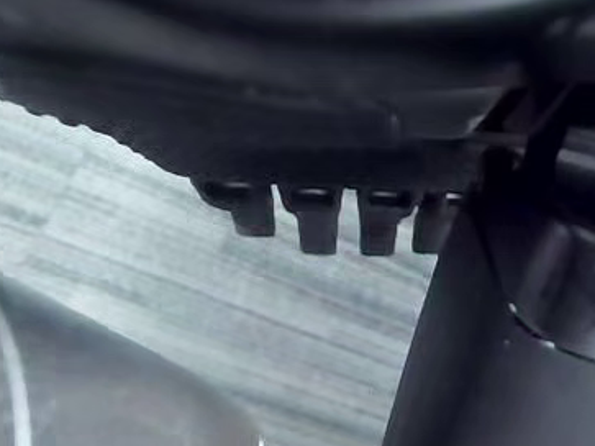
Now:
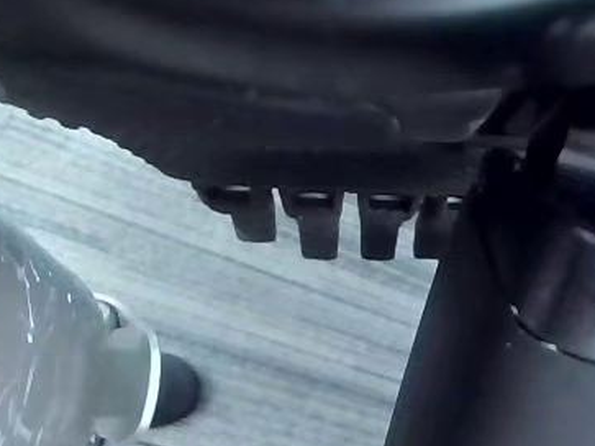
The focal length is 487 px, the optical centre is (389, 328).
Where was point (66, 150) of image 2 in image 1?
[114, 217]
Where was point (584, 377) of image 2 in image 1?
on the gripper
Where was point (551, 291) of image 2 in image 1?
on the gripper
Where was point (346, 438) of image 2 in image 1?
out of view
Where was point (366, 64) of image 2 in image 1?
on the gripper
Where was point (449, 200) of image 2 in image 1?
on the gripper
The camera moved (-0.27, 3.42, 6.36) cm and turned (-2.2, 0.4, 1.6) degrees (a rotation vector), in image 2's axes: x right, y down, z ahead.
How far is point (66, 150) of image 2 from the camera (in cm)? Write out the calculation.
In image 1: (114, 217)
Lens distortion: small
Corrected for the turn = (114, 217) rotated by (2.2, -0.4, -1.6) degrees = (104, 205)
Disparity in y = 205 - 150 = 55 px
Pixels from centre = 205 - 328 = -123 px
Depth = (focal length * move down - pixels from centre * move ahead) / disparity = (487 * 3.42 - (-123) * 6.36) / 55 = (1665.54 - (-782.28)) / 55 = 2447.82 / 55 = 44.5 cm
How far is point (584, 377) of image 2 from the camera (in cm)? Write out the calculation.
In image 1: it moves with the camera, so can't triangulate
Depth: about 4.0 cm
